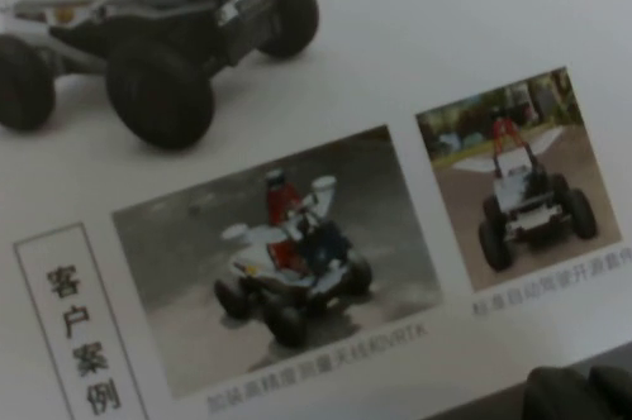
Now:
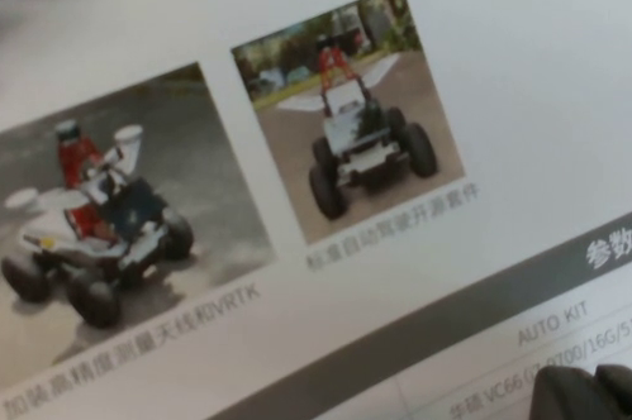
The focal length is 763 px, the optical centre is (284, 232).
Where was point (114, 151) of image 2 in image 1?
[311, 197]
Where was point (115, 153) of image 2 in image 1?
[312, 199]
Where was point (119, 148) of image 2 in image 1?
[315, 195]
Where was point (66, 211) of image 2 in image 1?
[268, 245]
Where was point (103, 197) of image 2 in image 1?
[299, 236]
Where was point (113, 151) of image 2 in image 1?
[310, 197]
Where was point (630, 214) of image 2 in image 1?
out of view
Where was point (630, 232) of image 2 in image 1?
out of view
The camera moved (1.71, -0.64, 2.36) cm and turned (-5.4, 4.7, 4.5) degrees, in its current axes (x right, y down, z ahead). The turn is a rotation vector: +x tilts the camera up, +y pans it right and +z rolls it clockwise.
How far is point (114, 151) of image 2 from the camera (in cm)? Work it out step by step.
Same point in image 1: (311, 197)
Lens distortion: small
Corrected for the turn = (311, 197) rotated by (5.4, -4.7, -4.5) degrees = (243, 125)
Shift in x = 243 - 114 = 129 px
Pixels from centre = 243 - 284 = -41 px
Depth = (focal length · move right - pixels from centre · move ahead) / shift = (763 · 1.71 - (-41) · 2.36) / 129 = (1304.73 - (-96.76)) / 129 = 1401.49 / 129 = 10.9 cm
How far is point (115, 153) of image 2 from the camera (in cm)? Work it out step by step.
Same point in image 1: (312, 199)
Lens distortion: small
Corrected for the turn = (312, 199) rotated by (5.4, -4.7, -4.5) degrees = (244, 127)
Shift in x = 244 - 115 = 129 px
Pixels from centre = 244 - 284 = -40 px
Depth = (focal length · move right - pixels from centre · move ahead) / shift = (763 · 1.71 - (-40) · 2.36) / 129 = (1304.73 - (-94.4)) / 129 = 1399.13 / 129 = 10.8 cm
